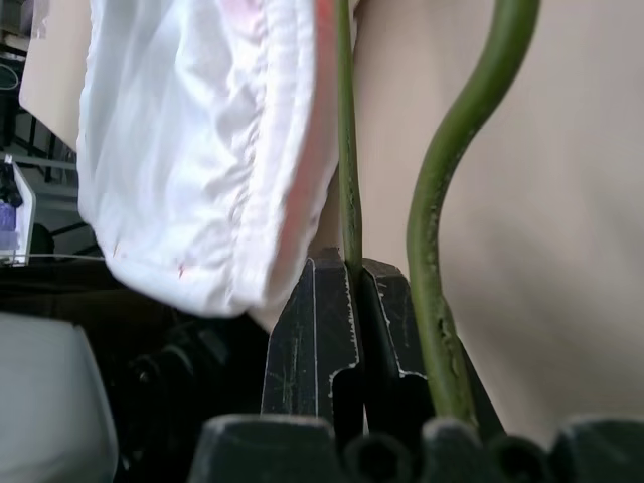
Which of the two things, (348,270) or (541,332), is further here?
(541,332)

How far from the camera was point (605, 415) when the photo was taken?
103 mm

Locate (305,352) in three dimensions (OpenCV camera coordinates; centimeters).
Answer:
(-0.2, 1.7, 6.1)

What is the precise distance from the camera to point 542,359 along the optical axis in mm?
112

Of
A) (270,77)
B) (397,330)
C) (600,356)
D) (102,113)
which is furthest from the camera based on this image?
(102,113)

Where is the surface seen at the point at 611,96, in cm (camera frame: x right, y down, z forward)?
(7.9, -3.9, 10.5)

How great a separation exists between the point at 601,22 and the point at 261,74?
0.377 ft

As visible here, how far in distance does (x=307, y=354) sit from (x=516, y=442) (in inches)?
1.19

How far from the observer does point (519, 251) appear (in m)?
0.117

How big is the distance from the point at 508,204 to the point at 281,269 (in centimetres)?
8.6

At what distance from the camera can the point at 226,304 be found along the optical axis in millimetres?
172

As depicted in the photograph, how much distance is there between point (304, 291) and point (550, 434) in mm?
90

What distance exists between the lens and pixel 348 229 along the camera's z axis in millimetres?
88

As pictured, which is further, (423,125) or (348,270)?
(423,125)

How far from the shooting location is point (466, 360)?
0.199 ft

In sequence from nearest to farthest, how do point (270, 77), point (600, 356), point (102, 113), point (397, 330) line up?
1. point (397, 330)
2. point (600, 356)
3. point (270, 77)
4. point (102, 113)

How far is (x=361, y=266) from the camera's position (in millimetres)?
80

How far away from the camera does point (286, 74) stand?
0.511ft

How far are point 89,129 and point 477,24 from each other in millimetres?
284

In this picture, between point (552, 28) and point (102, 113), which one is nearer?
point (552, 28)

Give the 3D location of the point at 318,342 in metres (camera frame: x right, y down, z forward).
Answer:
(0.000, 0.016, 0.061)

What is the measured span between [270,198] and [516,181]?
0.090 metres

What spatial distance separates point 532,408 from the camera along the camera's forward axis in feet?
0.371
